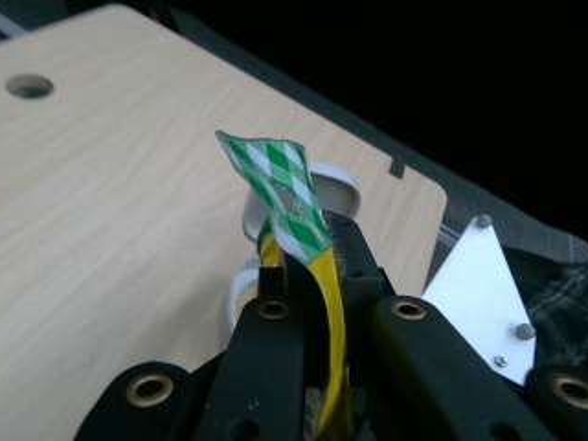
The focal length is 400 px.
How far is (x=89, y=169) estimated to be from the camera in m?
0.411

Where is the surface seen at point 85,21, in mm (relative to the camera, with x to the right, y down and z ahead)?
(-304, -290, 566)

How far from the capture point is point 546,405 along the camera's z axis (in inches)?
2.17

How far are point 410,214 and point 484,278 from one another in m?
0.360

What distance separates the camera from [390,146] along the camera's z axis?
1.538 m

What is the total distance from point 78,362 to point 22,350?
4.1 cm

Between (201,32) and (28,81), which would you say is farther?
(201,32)

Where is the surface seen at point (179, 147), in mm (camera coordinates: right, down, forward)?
(-137, -87, 471)

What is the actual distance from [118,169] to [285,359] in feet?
1.363

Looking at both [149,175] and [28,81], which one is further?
[28,81]

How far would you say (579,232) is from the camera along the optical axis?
139.0 cm

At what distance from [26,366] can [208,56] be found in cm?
48.8

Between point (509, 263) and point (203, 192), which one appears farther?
point (509, 263)

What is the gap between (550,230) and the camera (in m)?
1.713

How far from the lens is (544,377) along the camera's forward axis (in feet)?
0.194

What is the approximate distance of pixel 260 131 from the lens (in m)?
0.537

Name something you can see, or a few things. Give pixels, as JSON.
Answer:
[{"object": "checked strip", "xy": [282, 188]}]

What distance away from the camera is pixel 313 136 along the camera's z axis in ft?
1.861
